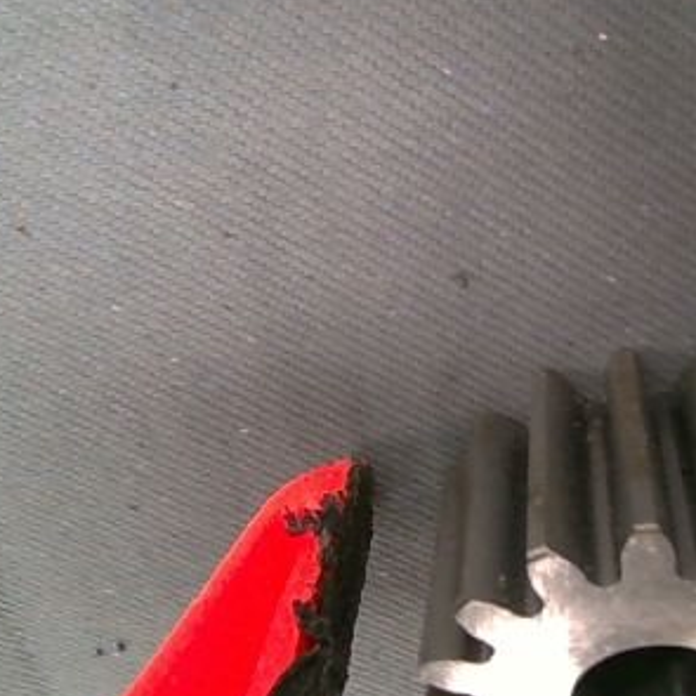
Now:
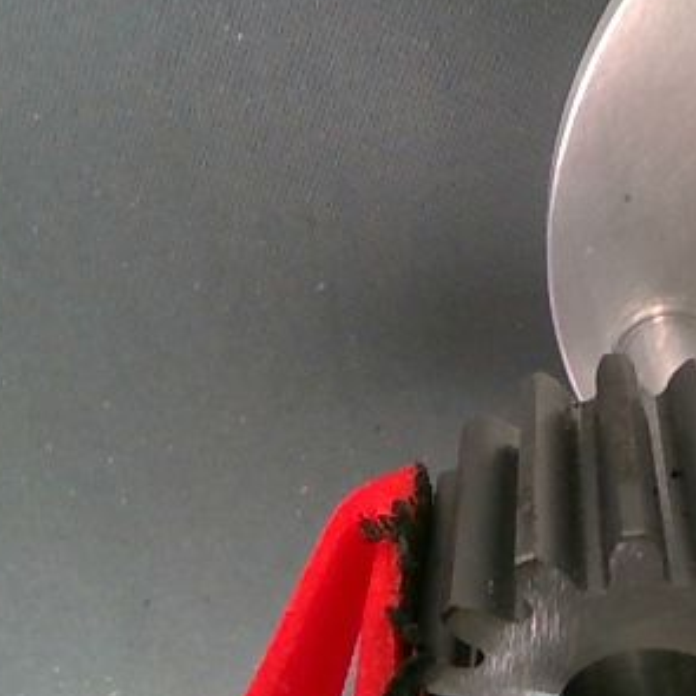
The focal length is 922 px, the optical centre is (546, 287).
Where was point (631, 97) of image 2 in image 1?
out of view
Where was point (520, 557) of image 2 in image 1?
on the gripper
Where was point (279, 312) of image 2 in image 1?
out of view
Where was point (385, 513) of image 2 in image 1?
on the gripper
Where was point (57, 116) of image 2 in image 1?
out of view
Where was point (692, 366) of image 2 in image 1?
on the gripper
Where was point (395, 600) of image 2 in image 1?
on the gripper
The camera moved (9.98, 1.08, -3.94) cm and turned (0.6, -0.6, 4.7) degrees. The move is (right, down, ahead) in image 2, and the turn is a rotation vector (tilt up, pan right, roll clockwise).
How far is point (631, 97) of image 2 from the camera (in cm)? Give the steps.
Match in image 1: out of view, so can't triangulate
Estimated depth ≈ 11.7 cm
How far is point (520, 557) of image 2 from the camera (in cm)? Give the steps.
Match in image 1: it moves with the camera, so can't triangulate
Estimated depth ≈ 7.3 cm
